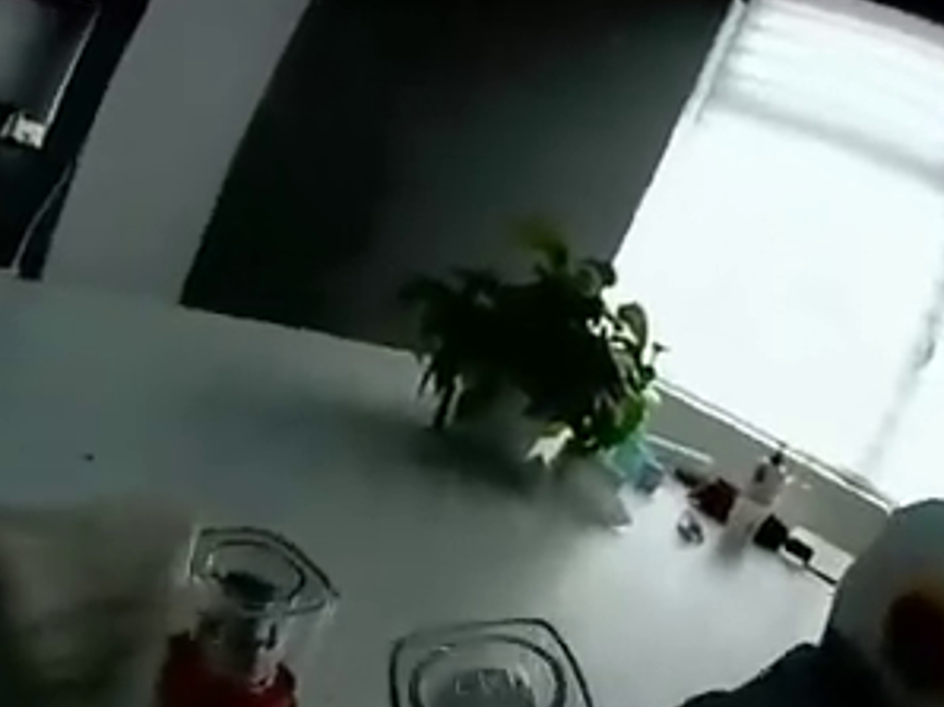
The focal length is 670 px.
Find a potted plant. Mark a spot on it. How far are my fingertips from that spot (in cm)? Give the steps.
Where the fingertips would meet: at (482, 700), depth ≈ 12.4 cm
Potted plant: at (533, 359), depth ≈ 94.2 cm
Ahead = object depth − fingertip depth = 94.2 − 12.4 = 81.8 cm
Right of the fingertips ≈ 5.6 cm
Down from the fingertips ≈ -16.5 cm
Total distance = √(ahead² + right² + down²) = √(81.8² + 5.6² + (-16.5)²) = 83.6 cm
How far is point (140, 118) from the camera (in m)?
2.271
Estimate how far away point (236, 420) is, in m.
0.717
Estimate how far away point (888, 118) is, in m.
1.977
